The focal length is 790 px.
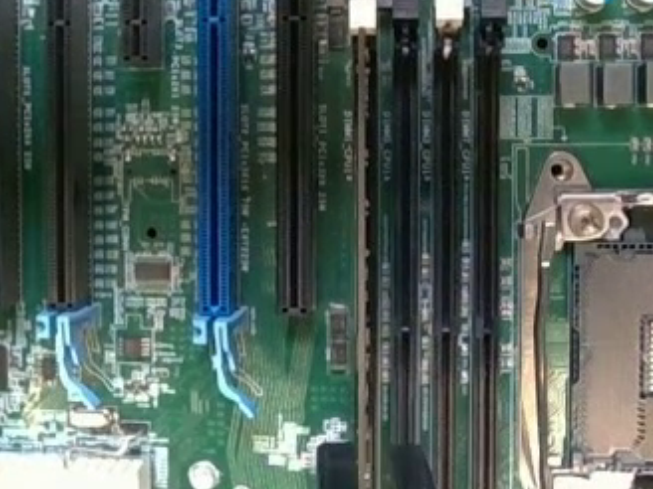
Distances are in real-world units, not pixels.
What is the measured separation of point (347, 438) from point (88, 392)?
0.07 meters

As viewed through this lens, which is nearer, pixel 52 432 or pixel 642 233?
pixel 642 233

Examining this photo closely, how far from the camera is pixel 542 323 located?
0.20 metres

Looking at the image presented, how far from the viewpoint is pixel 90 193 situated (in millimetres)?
212

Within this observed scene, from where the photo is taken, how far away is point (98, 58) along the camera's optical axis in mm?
208

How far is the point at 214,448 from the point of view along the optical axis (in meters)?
0.22

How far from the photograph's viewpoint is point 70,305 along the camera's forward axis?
0.680ft

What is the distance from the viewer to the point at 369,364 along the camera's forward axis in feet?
0.68

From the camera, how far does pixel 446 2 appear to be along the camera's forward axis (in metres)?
0.18

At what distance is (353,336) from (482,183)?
0.05 meters

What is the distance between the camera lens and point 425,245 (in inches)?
8.03

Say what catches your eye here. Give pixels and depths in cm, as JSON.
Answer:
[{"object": "ram", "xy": [365, 283], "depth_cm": 19.2}]

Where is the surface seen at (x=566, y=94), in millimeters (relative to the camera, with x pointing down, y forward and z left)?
(-38, 195, -60)

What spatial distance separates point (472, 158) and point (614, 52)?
4.4 cm

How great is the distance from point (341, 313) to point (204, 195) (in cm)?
4.7

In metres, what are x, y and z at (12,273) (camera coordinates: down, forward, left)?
(0.008, 0.212, 0.085)
